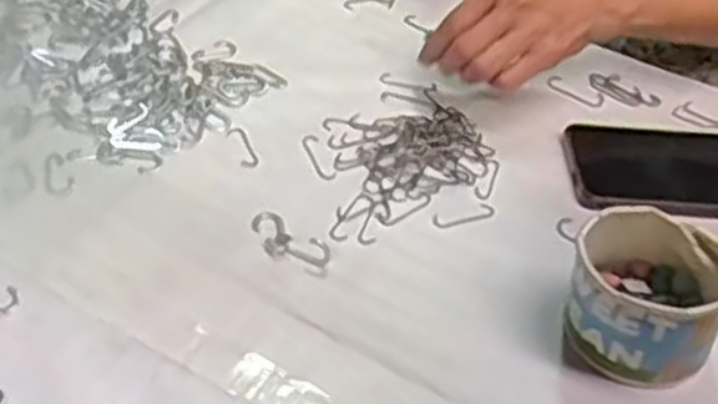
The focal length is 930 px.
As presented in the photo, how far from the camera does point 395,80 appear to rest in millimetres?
701

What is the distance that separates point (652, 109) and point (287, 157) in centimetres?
28.5

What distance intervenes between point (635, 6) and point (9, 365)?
0.469 metres

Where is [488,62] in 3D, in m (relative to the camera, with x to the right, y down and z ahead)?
(0.088, -0.095, 0.640)

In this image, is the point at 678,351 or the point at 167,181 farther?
the point at 167,181

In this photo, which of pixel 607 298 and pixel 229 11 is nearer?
pixel 607 298

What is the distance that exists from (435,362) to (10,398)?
224 mm

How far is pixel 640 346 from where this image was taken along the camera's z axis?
48.8 centimetres

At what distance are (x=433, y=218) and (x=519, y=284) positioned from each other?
7.1 centimetres

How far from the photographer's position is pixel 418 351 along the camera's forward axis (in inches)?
20.43

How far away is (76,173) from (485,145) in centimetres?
27.8

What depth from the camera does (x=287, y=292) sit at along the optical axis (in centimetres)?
53.9

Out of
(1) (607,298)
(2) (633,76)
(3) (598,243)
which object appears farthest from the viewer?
(2) (633,76)

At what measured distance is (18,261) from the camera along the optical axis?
20.95 inches

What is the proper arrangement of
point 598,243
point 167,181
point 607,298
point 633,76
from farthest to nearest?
point 633,76
point 167,181
point 598,243
point 607,298

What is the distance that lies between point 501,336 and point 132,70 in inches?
12.99

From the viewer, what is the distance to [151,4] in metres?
0.745

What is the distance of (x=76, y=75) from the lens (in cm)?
66.0

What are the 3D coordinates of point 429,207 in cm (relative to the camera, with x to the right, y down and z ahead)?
(4.5, 0.4, 60.7)

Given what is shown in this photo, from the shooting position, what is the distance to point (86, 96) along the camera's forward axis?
2.119ft

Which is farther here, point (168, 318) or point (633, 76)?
point (633, 76)

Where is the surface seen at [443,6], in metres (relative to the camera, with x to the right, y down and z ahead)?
(0.071, -0.165, 0.788)

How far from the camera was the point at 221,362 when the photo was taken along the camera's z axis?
0.499 metres
